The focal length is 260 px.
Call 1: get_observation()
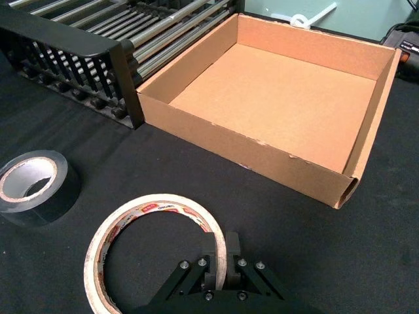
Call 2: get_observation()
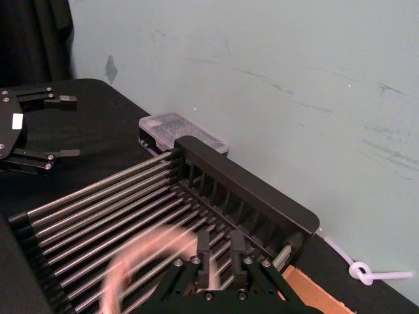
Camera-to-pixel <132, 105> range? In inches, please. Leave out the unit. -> 25.2
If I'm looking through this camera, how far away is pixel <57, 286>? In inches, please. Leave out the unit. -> 10.0
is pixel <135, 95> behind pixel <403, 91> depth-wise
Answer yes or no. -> Yes.
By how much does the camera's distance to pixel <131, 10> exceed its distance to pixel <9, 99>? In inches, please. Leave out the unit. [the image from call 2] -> 10.6
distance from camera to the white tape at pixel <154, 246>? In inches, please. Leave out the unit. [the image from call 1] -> 7.2
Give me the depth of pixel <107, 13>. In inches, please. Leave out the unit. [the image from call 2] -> 24.3
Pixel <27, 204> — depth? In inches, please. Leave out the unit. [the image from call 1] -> 7.2
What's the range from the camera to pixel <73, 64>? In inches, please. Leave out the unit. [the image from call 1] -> 10.3
